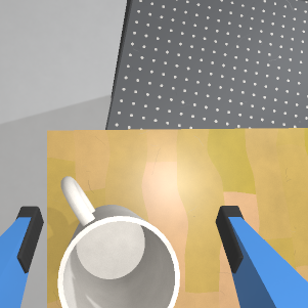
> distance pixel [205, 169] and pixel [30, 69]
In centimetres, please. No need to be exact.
106cm
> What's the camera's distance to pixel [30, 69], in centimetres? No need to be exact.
107cm
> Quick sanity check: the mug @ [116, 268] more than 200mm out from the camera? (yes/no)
yes
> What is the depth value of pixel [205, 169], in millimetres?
281mm
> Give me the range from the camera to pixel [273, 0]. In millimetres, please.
328mm
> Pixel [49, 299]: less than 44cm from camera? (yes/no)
yes
